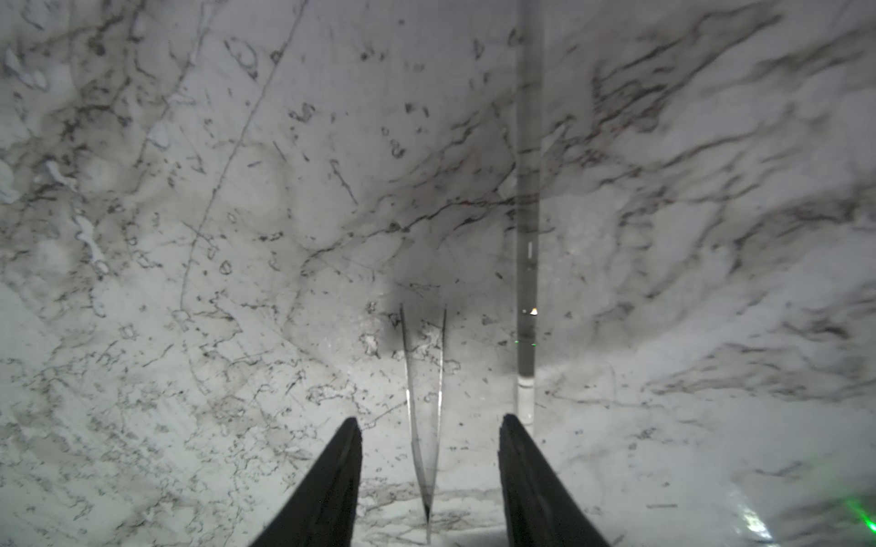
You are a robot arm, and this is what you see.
On the horizontal axis of the image, the gripper is positioned relative to the white stick at (527, 237) on the left.
The silver tweezers at (427, 497) is the target; the vertical direction the white stick at (527, 237) needs to travel in the image is down.
the white stick at (527, 237) is the destination; in depth from the camera, the silver tweezers at (427, 497) goes closer
